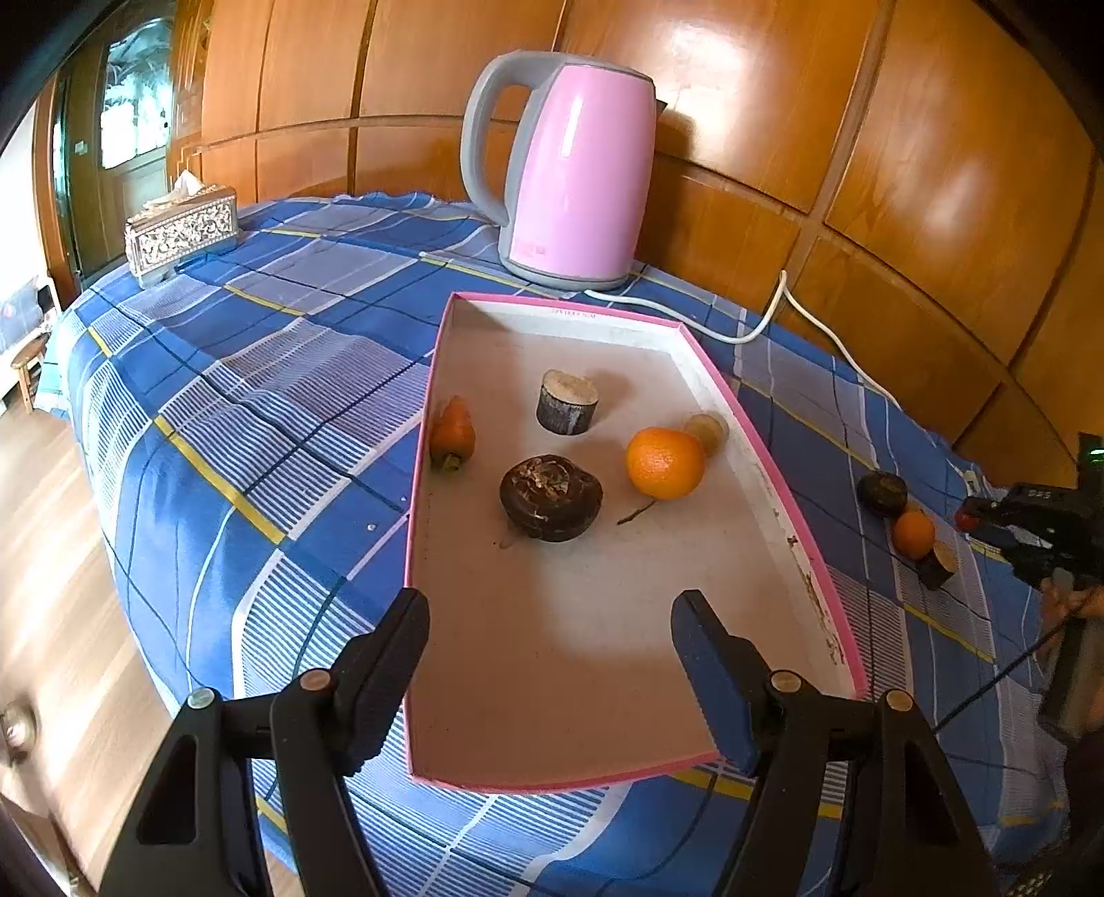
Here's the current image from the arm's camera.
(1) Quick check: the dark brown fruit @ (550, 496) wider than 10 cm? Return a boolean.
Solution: false
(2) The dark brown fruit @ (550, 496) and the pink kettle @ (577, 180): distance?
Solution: about 30.7 cm
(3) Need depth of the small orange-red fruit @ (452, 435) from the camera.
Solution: about 19.8 cm
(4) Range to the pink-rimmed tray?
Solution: about 21.4 cm
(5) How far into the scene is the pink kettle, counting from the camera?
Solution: about 31.1 cm
